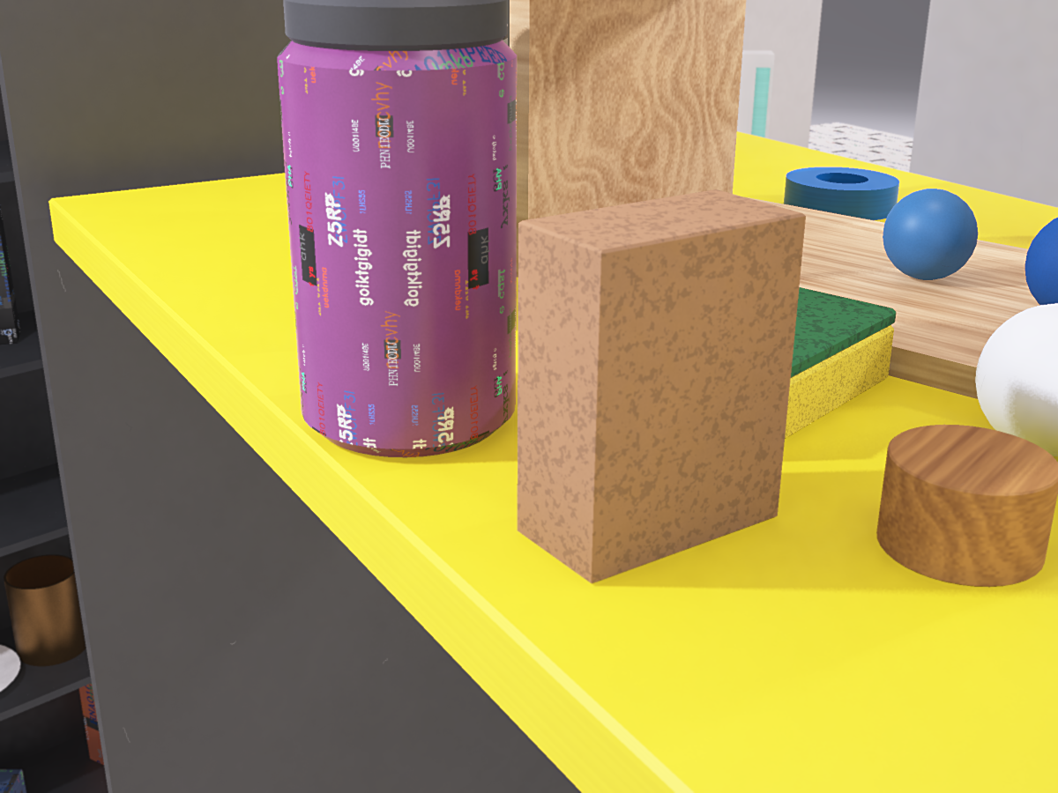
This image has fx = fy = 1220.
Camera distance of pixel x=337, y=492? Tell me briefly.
Close to 16.6 inches.
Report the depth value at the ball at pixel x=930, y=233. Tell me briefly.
About 22.0 inches.
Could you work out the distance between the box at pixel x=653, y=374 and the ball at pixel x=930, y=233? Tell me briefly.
~10.9 inches
